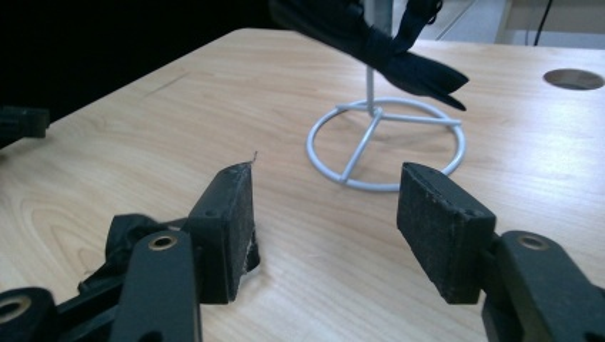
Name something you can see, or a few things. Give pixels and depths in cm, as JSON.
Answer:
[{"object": "dark cloth", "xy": [124, 234], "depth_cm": 21.4}]

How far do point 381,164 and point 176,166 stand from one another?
0.629 ft

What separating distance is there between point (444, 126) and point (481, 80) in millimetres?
103

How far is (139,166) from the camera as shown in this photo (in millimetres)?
308

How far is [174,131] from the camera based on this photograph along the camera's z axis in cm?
34.8

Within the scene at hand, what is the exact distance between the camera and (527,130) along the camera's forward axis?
0.265 metres

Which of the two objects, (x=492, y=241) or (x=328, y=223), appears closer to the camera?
(x=492, y=241)

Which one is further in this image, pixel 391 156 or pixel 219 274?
pixel 391 156

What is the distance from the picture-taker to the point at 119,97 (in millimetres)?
448

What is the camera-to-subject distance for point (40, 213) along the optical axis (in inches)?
10.79

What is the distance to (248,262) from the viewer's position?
187 millimetres

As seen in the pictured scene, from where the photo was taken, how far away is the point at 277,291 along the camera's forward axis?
0.186 metres

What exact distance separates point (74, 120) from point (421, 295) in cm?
46.3

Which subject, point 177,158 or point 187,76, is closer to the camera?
point 177,158

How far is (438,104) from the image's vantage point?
31.3cm

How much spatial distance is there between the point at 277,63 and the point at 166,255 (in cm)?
43.4

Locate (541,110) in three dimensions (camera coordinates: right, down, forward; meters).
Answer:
(0.221, -0.056, 0.284)

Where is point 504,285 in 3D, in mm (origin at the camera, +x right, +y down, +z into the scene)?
(41, 23, 62)
